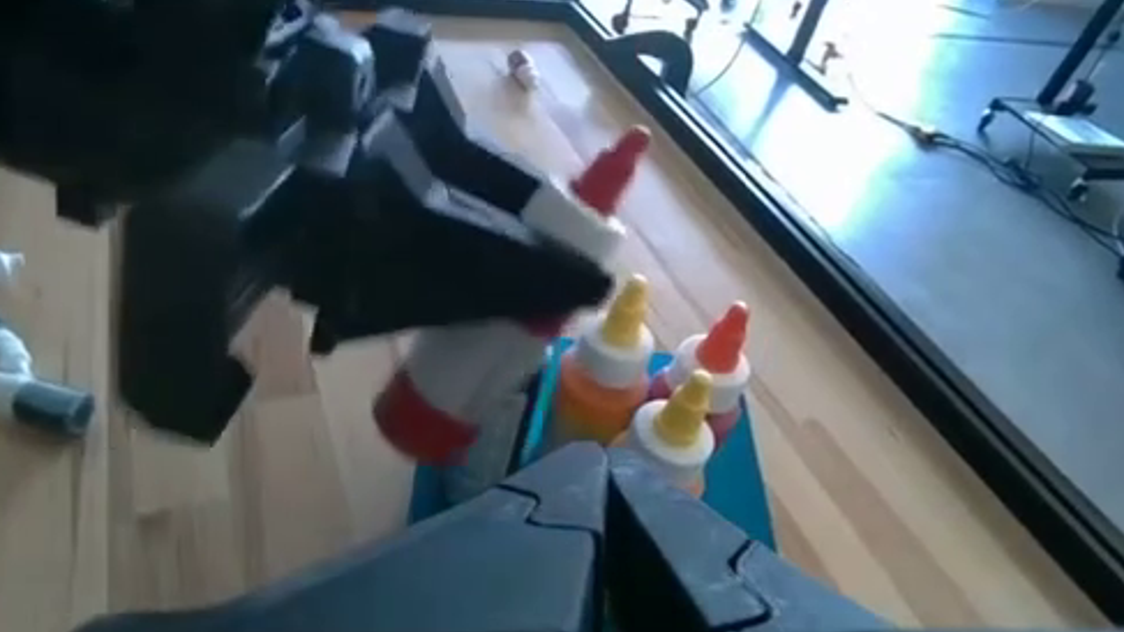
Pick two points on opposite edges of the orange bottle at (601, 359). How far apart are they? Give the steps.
Physical span ≈ 3.2 cm
Edge pixels: (563, 355), (648, 366)
Span in the image = sqrt((648 - 563)^2 + (366 - 355)^2) = 86 px
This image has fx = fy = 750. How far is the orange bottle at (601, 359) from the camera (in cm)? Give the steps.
Distance = focal length * physical span / span in the image = 750 * 3.2 / 86 = 27.9 cm
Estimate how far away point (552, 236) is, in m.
0.212
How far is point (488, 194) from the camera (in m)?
0.231
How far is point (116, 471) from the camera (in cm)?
30.4
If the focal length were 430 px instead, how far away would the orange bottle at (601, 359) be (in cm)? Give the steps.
Distance = focal length * physical span / span in the image = 430 * 3.2 / 86 = 16.0 cm
